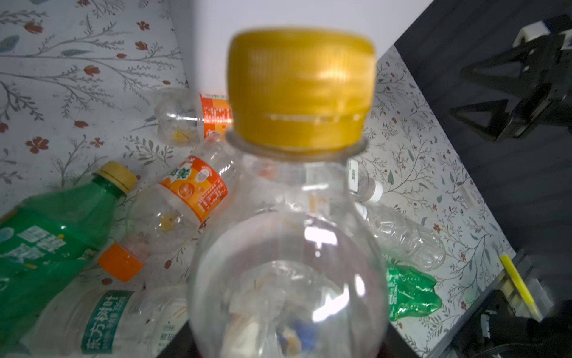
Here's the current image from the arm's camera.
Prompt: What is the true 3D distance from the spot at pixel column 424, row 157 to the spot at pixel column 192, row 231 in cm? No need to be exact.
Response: Approx. 53 cm.

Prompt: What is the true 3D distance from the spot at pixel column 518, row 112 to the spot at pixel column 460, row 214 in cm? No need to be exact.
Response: Approx. 26 cm.

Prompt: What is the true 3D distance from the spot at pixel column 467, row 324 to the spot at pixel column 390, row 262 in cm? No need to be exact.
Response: Approx. 21 cm.

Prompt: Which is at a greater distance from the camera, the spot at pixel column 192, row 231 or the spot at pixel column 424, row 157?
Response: The spot at pixel column 424, row 157.

